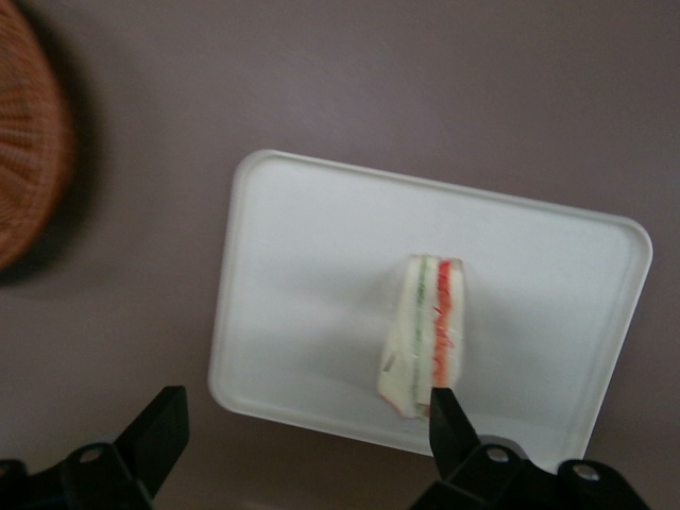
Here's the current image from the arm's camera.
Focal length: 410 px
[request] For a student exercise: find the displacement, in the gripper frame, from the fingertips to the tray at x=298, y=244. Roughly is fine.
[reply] 1 inch to the left / 1 inch up / 9 inches forward
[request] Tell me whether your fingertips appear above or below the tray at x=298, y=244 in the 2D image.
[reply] below
